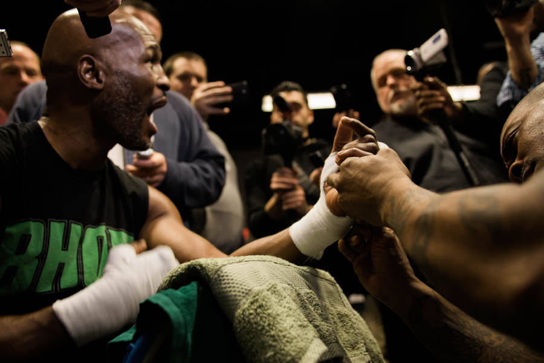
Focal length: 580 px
For the silver camera at (427, 53), the width is 0.06 meters.
The distance from the camera to the silver camera at (427, 53) comes out to 1.52 meters.
